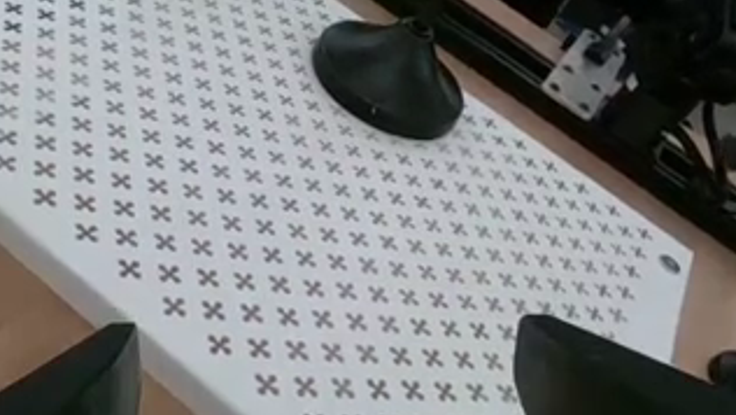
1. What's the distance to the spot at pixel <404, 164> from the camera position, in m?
about 0.295 meters
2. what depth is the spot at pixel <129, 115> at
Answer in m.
about 0.240 meters
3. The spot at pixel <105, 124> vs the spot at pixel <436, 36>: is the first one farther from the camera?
no
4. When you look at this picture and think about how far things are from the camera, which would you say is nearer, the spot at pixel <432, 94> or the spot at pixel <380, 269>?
the spot at pixel <380, 269>
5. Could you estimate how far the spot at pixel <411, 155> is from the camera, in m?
about 0.303 meters
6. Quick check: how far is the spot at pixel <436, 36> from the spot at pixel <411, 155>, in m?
about 0.430 meters
